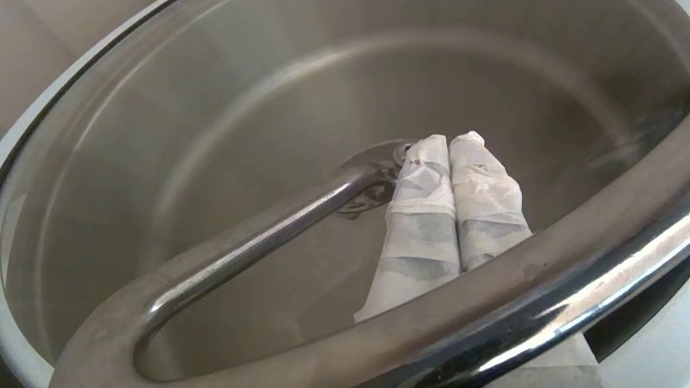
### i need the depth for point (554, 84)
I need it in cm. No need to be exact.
30 centimetres.

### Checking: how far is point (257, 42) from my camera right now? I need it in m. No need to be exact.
0.37 metres.

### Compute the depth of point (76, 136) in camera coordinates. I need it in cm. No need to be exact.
29 centimetres.

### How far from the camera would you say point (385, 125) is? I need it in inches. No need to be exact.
15 inches.

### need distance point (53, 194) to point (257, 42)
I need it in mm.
168 millimetres.

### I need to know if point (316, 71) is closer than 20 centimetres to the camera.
No.

